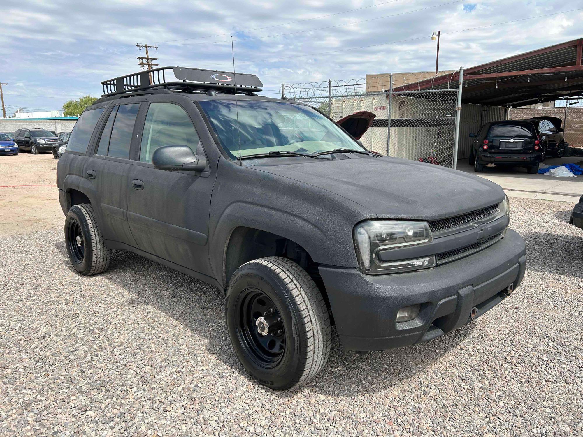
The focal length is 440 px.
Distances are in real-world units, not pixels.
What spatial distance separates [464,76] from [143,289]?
1273 cm

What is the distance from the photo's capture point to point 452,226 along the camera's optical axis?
2.51m

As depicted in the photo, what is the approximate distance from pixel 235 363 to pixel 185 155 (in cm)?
145

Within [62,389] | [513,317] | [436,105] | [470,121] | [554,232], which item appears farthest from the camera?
[470,121]

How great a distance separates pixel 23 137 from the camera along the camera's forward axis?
28406 millimetres

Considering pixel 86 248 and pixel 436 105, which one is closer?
pixel 86 248

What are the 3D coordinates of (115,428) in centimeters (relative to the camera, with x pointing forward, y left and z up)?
(232, 94, -112)

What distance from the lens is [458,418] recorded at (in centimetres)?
240

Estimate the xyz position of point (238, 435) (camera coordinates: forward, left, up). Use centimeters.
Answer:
(228, 28, -114)

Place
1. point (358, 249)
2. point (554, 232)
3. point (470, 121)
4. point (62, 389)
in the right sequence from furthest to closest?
1. point (470, 121)
2. point (554, 232)
3. point (62, 389)
4. point (358, 249)

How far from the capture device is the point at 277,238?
9.38 ft

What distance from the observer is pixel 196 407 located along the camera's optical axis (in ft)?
8.18

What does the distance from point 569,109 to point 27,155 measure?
34840mm

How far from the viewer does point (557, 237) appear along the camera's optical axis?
610cm

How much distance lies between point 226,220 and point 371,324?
1.16 meters

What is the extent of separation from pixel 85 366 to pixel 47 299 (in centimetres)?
147

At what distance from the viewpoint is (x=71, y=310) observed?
3.79 metres

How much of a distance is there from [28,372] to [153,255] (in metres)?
1.24

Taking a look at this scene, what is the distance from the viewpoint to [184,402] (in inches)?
99.7

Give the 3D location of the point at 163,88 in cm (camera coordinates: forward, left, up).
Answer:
(396, 117, 118)

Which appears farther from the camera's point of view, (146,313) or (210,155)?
(146,313)

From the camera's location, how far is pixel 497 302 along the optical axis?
277 cm

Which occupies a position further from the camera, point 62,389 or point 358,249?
point 62,389
